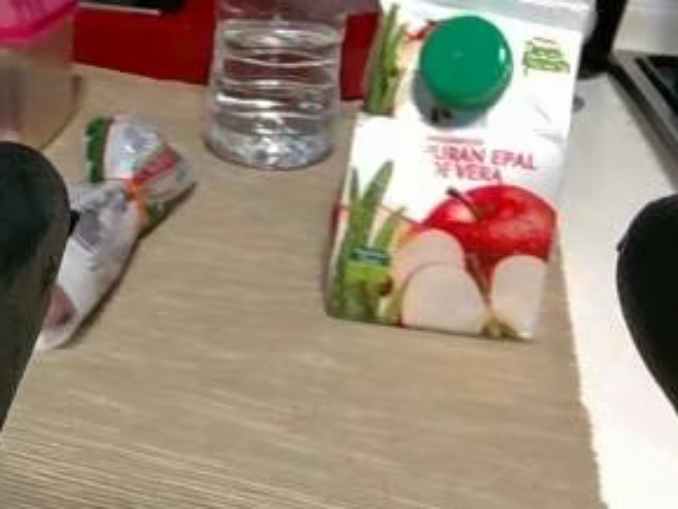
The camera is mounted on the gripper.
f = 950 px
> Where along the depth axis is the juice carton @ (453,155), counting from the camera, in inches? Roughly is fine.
Approximately 12 inches.
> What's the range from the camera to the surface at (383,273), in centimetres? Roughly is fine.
Approximately 31 centimetres.
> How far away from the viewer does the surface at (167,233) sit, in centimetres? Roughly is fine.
Approximately 36 centimetres.
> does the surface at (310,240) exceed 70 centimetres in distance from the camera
No.
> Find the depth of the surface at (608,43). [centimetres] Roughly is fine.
Approximately 64 centimetres.
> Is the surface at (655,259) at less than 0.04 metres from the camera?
No.
